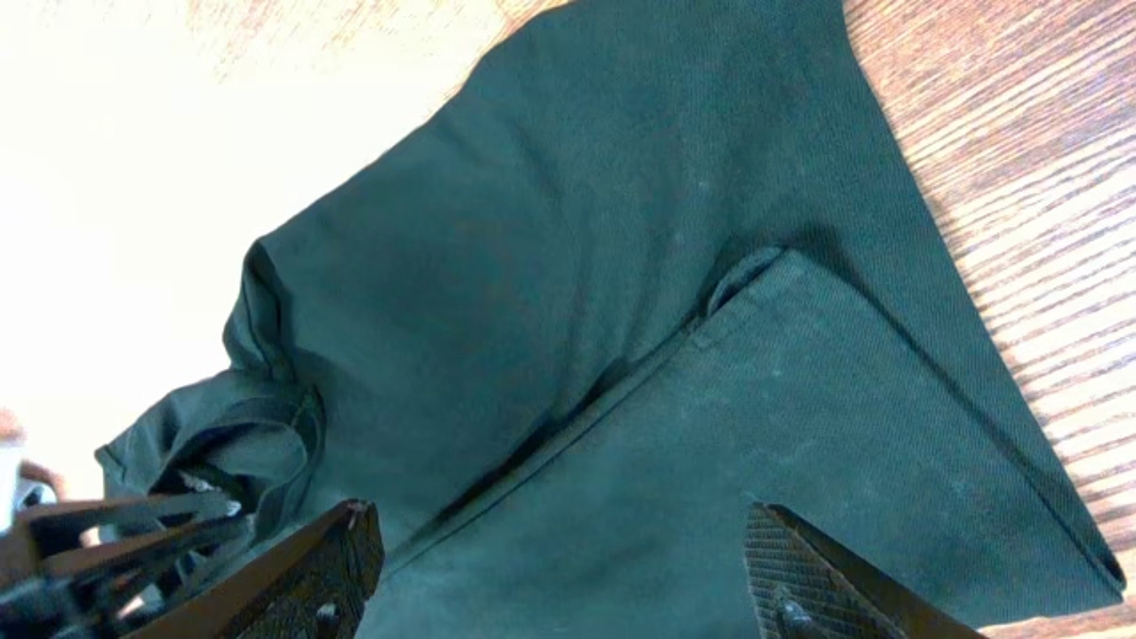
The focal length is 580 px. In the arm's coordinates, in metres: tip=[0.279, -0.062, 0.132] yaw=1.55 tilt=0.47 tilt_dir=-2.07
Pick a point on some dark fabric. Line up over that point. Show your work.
Dark fabric: at (616, 316)
Spot straight below the gripper: (710, 342)
Error right in the picture ≈ -0.040 m
Error up in the picture ≈ 0.004 m
Picture right, in the arm's axes = (cos(yaw), sin(yaw)) = (cos(1.55), sin(1.55)) = (0.021, 1.000)
Picture up, in the arm's axes = (-sin(yaw), cos(yaw)) = (-1.000, 0.021)
Move = error right * picture right + error up * picture up = -0.040 * (0.021, 1.000) + 0.004 * (-1.000, 0.021) = (-0.005, -0.040) m
New position = tip + move = (0.279, -0.062) + (-0.005, -0.040) = (0.274, -0.102) m
Distance to move = sqrt((-0.005)^2 + (-0.040)^2) = 0.040 m
Lined up already (within 0.02 m)? 0.040 >= 0.02, so no
